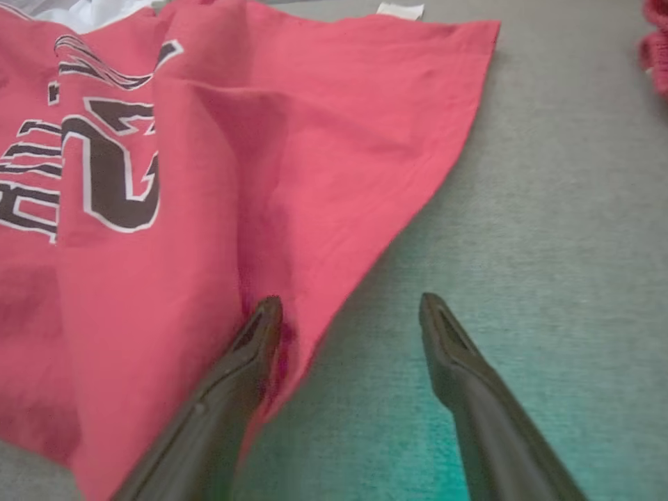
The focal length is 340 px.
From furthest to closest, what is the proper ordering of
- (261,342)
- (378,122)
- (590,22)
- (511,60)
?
(590,22), (511,60), (378,122), (261,342)

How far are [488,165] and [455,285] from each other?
0.064 metres

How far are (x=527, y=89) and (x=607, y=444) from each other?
172 mm

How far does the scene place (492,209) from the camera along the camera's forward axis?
0.141 metres

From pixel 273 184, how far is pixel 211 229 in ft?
0.162

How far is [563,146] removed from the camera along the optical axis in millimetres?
158

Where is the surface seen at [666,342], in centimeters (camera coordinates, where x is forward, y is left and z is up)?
(10.6, -11.3, -3.1)

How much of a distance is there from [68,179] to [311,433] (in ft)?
0.434

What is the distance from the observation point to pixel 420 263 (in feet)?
0.426

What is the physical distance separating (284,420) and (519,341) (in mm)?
82

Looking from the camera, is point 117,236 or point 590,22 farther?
point 590,22

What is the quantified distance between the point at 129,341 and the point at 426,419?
0.300ft

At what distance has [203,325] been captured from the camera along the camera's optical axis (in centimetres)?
9.4

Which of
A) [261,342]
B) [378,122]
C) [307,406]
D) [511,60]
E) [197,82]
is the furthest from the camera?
[511,60]

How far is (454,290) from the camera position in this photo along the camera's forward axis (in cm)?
12.3

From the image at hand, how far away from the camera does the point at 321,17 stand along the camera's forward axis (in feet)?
0.860

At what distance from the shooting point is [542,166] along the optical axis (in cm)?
15.2

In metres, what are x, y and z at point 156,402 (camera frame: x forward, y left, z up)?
(0.083, 0.044, -0.038)

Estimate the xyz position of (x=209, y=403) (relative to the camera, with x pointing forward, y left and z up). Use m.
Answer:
(0.069, 0.026, -0.032)

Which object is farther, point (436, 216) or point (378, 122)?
point (378, 122)

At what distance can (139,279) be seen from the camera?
108mm

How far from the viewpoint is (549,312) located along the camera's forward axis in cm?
11.6

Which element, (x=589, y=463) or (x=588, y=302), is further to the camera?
(x=588, y=302)
